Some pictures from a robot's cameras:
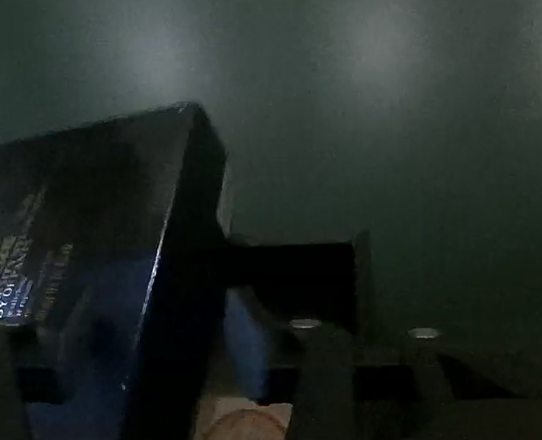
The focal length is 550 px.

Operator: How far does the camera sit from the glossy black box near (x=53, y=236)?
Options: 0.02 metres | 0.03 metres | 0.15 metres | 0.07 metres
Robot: 0.15 metres
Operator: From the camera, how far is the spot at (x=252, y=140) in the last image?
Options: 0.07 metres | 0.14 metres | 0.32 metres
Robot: 0.32 metres
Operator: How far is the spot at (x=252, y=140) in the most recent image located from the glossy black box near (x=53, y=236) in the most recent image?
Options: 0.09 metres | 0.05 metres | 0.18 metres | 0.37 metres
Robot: 0.18 metres
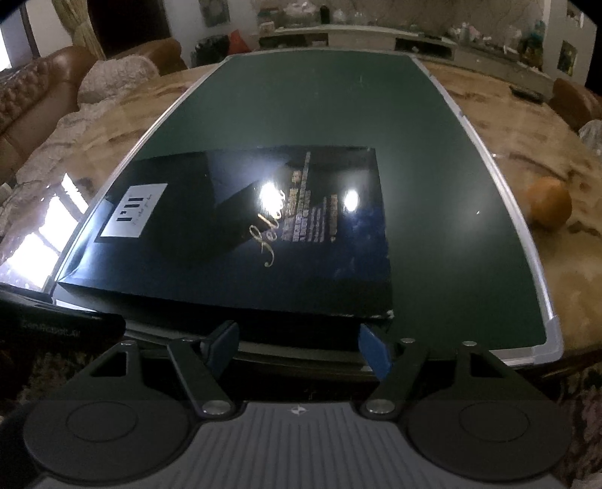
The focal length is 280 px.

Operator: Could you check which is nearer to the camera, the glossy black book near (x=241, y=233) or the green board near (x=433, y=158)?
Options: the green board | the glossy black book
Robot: the glossy black book
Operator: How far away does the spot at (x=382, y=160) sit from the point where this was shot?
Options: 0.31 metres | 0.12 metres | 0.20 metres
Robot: 0.31 metres
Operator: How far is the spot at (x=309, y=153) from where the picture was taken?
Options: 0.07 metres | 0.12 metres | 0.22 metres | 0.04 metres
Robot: 0.22 metres
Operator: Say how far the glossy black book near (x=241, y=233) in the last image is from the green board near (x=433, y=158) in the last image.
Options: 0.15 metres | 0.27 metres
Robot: 0.27 metres
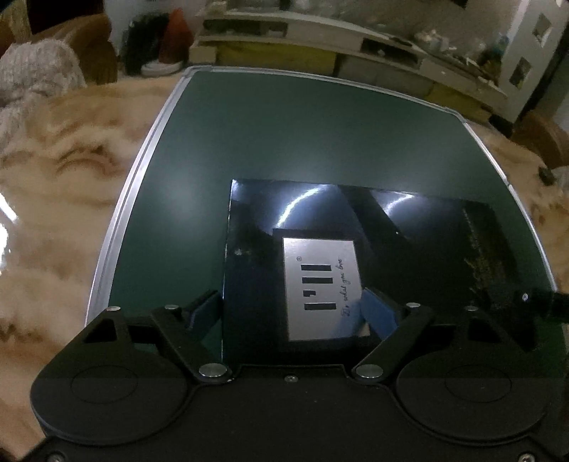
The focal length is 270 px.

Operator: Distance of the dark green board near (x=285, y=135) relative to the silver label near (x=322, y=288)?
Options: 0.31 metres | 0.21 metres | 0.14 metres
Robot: 0.21 metres
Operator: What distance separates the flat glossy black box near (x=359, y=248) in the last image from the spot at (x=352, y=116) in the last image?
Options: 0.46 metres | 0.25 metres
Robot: 0.25 metres
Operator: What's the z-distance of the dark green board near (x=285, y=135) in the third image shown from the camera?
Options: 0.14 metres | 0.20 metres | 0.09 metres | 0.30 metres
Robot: 0.30 metres
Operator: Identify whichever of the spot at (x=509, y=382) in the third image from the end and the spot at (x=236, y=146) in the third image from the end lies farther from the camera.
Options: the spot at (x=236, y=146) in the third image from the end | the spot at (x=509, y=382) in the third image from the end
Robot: the spot at (x=236, y=146) in the third image from the end
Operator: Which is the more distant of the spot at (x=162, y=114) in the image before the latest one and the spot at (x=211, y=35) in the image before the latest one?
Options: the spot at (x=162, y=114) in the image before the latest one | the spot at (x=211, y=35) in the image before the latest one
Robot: the spot at (x=211, y=35) in the image before the latest one
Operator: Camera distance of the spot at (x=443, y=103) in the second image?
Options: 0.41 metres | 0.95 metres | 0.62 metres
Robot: 0.41 metres
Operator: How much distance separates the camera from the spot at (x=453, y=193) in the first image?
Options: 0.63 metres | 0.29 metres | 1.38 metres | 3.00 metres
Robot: 0.29 metres
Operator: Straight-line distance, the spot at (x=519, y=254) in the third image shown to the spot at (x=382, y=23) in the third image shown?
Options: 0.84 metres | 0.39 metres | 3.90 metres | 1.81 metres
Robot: 1.81 metres
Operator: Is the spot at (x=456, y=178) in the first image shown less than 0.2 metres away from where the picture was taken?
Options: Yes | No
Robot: No
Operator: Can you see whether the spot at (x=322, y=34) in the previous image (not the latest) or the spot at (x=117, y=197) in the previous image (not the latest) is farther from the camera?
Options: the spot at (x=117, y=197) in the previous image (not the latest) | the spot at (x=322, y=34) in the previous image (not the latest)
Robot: the spot at (x=322, y=34) in the previous image (not the latest)
